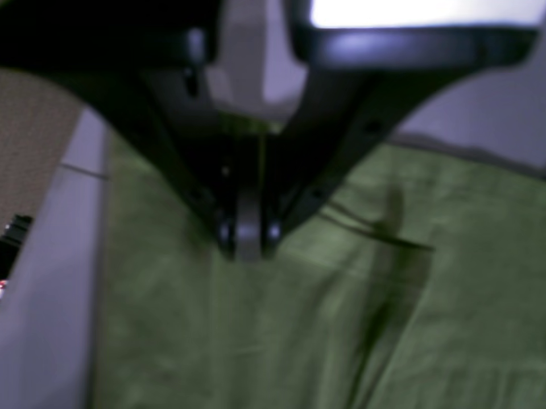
Input: Need depth of the cloth near 459,256 from the camera.
Output: 148mm
Input: How far is the point at 458,147 from where the picture was taken?
Output: 156mm
Input: The point at 300,289 — depth?
Output: 121mm
